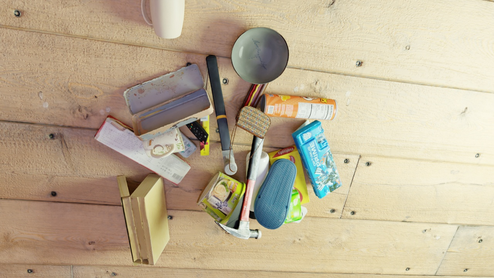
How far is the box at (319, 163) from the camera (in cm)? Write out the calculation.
Edge pixels: (305, 125), (331, 192)
True size parallel to the image plane ≈ 21.9 cm
Apparent size = sqrt((331 - 305)^2 + (192 - 125)^2) = 72 px
Focal length ≈ 350 px
Distance from the camera = focal length * true size / apparent size = 350 * 21.9 / 72 = 106.5 cm
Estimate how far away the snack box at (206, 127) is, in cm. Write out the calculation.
Edge pixels: (205, 116), (205, 155)
True size parallel to the image plane ≈ 11.2 cm
Apparent size = 155 - 116 = 39 px
Distance from the camera = focal length * true size / apparent size = 350 * 11.2 / 39 = 100.5 cm
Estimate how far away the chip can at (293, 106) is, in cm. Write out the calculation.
Edge pixels: (260, 104), (337, 109)
True size parallel to the image plane ≈ 21.9 cm
Apparent size = sqrt((337 - 260)^2 + (109 - 104)^2) = 77 px
Distance from the camera = focal length * true size / apparent size = 350 * 21.9 / 77 = 99.5 cm
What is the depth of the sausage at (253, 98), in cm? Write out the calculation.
Edge pixels: (239, 110), (267, 83)
True size parallel to the image plane ≈ 10.9 cm
Apparent size = sqrt((267 - 239)^2 + (110 - 83)^2) = 39 px
Distance from the camera = focal length * true size / apparent size = 350 * 10.9 / 39 = 97.8 cm
